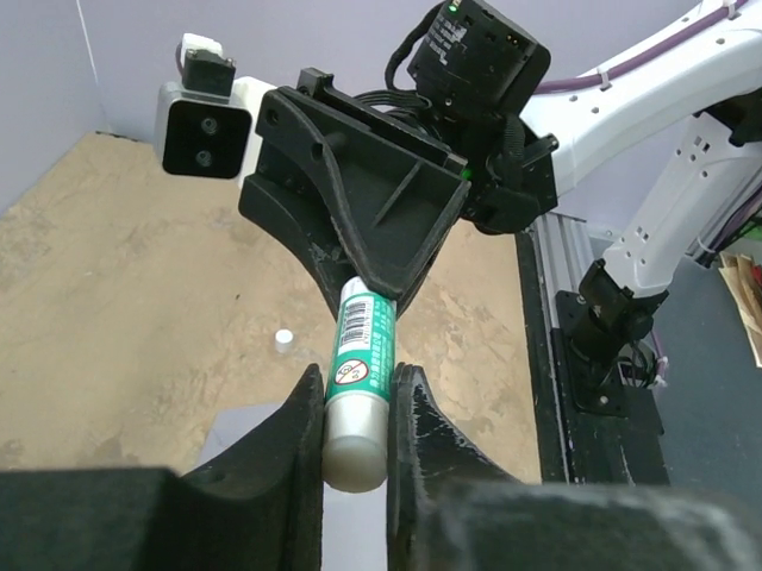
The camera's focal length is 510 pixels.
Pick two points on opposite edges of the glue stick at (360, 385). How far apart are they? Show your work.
True size ≈ 1.6 cm
Endpoints: (328, 383), (388, 387)
Apparent size = √((388 − 328)² + (387 − 383)²) = 60 px
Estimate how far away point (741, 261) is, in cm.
85.7
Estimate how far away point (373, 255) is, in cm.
18.0
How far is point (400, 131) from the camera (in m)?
0.24
